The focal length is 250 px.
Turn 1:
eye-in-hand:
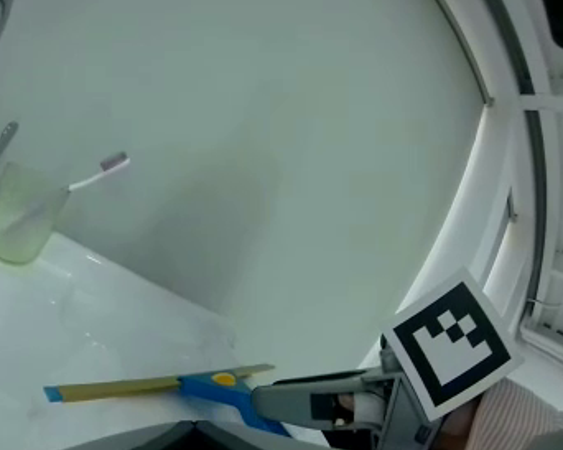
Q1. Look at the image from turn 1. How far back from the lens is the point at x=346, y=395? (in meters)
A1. approx. 0.156 metres

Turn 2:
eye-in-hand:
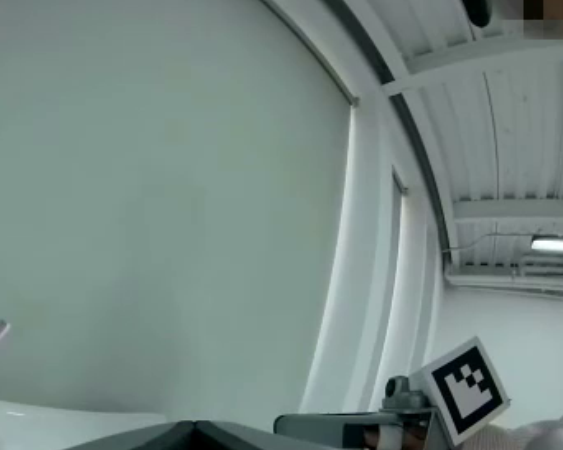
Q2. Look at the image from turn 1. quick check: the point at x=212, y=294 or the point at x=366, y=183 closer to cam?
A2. the point at x=212, y=294

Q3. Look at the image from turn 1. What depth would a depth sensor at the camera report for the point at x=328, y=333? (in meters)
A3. approx. 0.770 metres

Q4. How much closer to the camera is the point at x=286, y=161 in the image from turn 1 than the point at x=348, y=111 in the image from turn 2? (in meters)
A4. 0.988 metres

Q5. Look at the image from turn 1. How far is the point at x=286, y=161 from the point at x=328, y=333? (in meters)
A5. approx. 0.527 metres

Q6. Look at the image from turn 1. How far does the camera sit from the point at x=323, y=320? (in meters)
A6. approx. 0.744 metres

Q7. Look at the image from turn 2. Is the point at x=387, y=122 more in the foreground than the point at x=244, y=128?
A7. no

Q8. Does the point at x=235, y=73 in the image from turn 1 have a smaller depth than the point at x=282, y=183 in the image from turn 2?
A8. yes

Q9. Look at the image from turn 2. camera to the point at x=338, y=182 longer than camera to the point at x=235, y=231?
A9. yes

